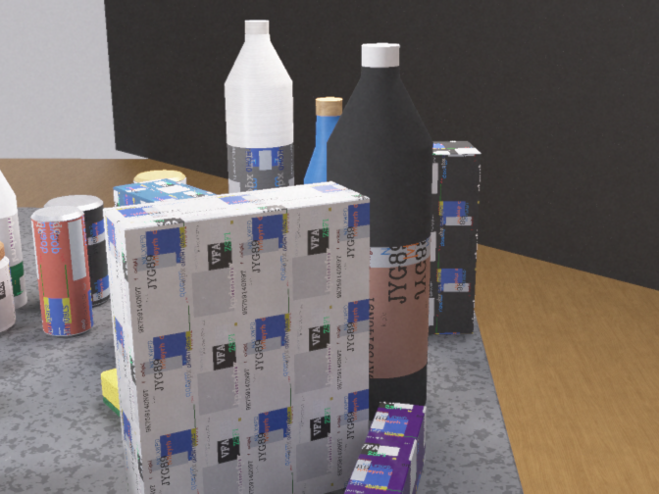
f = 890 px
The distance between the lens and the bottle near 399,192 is seventy-one centimetres.
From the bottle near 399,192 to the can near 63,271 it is forty centimetres.
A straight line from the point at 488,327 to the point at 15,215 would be one hundred ninety-nine centimetres long.
